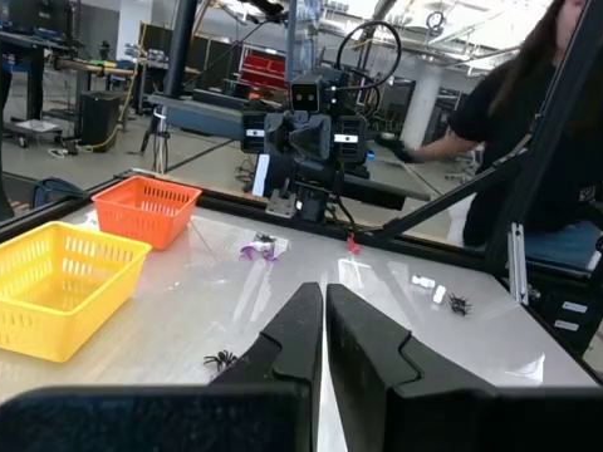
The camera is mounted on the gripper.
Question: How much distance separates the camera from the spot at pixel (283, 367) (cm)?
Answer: 6.2

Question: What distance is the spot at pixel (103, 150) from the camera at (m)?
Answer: 4.373

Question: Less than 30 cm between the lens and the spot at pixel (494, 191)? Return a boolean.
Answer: False

